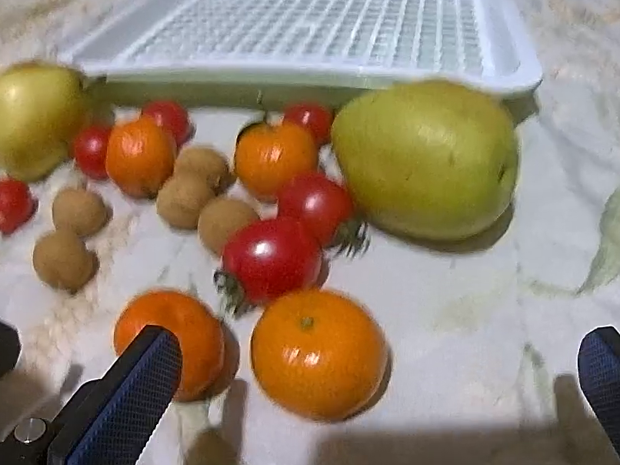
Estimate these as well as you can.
A vertical partition drawn in the image halfway between the yellow-green fruit at pixel [425, 153] and the red tomato at pixel [10, 205] splits the picture in two. Which part holds the red tomato at pixel [10, 205]: left or right?
left
If I poke the right side of the red tomato at pixel [10, 205], as seen in the image, does it move closer to the yellow-green fruit at pixel [425, 153]?
no
Held at the same distance in front of a wrist camera, which would block less of the view, the red tomato at pixel [10, 205] or the yellow-green fruit at pixel [425, 153]?
the red tomato
Should I tell someone to clear more table space for the yellow-green fruit at pixel [425, 153] than for the red tomato at pixel [10, 205]?
yes
